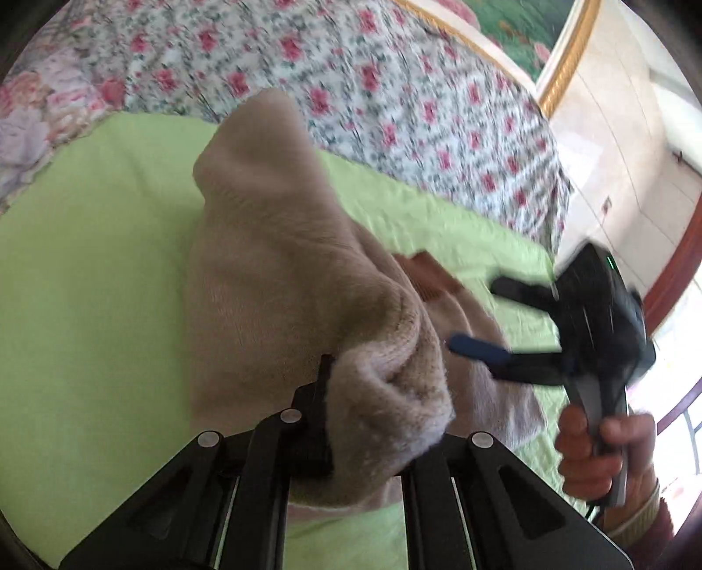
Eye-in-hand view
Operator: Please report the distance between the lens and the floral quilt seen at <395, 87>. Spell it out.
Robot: thirty-nine centimetres
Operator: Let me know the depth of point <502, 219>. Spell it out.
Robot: sixty-seven centimetres
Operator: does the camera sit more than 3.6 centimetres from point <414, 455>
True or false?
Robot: true
